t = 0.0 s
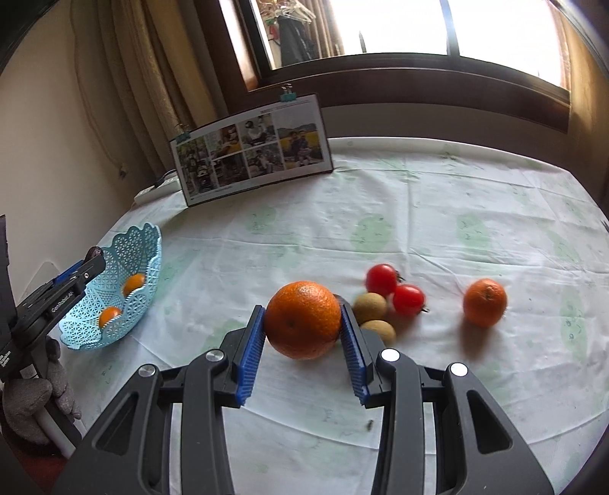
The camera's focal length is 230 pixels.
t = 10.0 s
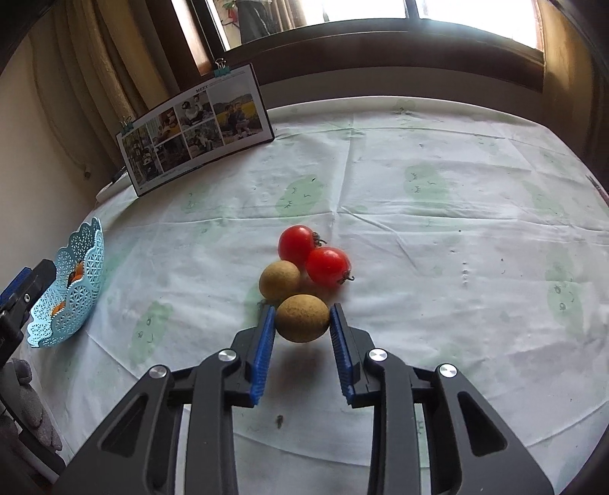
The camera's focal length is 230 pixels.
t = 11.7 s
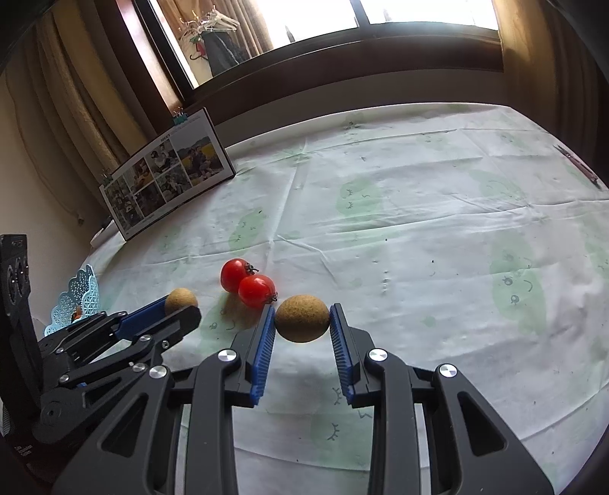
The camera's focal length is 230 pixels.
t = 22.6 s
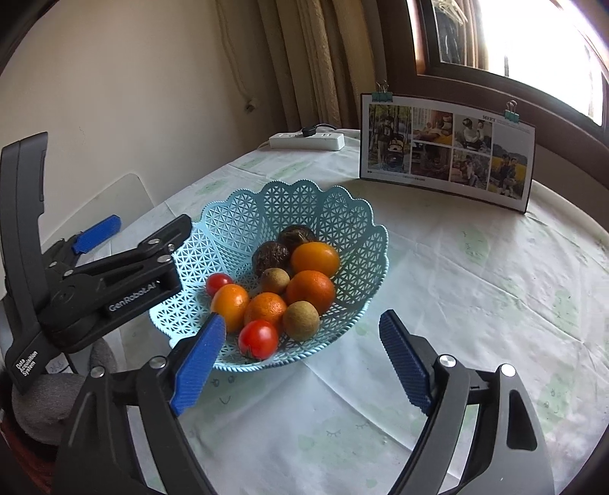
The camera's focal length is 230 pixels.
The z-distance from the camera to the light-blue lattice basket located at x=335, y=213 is 247 millimeters.
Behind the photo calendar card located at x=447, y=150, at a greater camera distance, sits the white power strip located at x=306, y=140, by 216 millimeters.
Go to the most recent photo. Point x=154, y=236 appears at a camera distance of 125 millimeters.
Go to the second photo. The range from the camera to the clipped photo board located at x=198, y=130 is 331 millimeters.
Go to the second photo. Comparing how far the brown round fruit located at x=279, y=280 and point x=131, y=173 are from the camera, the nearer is the brown round fruit located at x=279, y=280.
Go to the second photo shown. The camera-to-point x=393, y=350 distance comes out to 116 millimeters.
